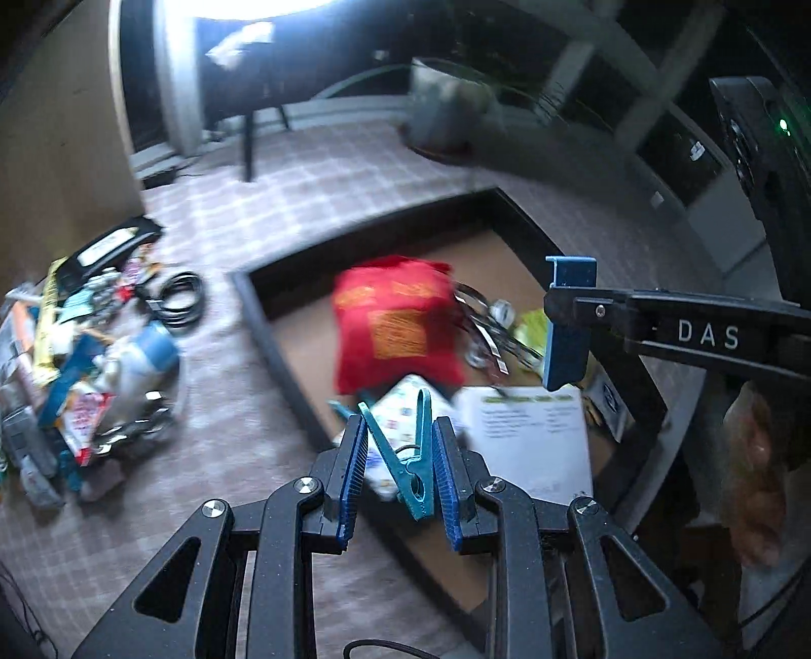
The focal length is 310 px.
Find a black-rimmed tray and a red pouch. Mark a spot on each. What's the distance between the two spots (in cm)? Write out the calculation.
Black-rimmed tray: at (268, 330), depth ≈ 20.8 cm
Red pouch: at (400, 324), depth ≈ 23.3 cm
Offset in the image plane ≈ 9.4 cm
Depth offset = 23.3 − 20.8 = 2.5 cm
Total distance = √(offset in the image plane² + depth offset²) = √(9.4² + 2.5²) = 9.7 cm
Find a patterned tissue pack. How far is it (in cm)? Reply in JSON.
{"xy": [405, 405], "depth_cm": 20.9}
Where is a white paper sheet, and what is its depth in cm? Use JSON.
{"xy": [532, 435], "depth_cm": 22.7}
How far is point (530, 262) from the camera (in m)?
0.354
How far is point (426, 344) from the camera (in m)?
0.236
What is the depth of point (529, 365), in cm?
27.6
